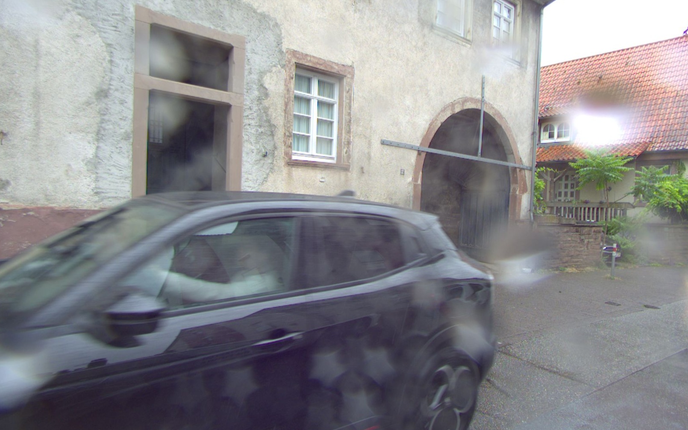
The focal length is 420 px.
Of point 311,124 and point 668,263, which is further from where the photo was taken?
point 668,263

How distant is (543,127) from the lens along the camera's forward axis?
22.0m

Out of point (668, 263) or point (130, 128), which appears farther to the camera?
point (668, 263)

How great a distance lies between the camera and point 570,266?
12035 millimetres

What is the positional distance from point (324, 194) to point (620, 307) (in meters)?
5.28

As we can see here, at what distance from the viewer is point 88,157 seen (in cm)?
494

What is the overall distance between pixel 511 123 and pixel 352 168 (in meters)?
5.39

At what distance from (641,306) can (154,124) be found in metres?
8.94

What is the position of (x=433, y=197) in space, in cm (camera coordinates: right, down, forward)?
(277, -52, 1315)

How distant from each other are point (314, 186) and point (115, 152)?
2990 mm

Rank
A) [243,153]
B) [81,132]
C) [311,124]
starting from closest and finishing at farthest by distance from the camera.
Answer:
1. [81,132]
2. [243,153]
3. [311,124]

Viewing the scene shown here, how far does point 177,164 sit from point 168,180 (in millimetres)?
316

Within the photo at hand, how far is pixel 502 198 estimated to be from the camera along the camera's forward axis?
1119cm

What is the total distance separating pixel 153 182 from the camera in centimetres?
714

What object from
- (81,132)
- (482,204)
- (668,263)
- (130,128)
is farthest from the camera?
(668,263)

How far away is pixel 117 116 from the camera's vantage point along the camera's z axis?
5.11 metres

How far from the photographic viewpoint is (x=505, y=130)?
417 inches

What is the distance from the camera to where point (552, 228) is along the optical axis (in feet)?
39.0

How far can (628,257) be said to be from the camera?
15.2 meters

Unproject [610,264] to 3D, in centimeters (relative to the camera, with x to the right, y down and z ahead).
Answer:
(828, 147, 1324)

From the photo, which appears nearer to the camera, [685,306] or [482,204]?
[685,306]

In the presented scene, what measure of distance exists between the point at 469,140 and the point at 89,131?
970 cm

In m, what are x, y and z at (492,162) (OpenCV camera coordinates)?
(4.00, -1.36, 11.46)
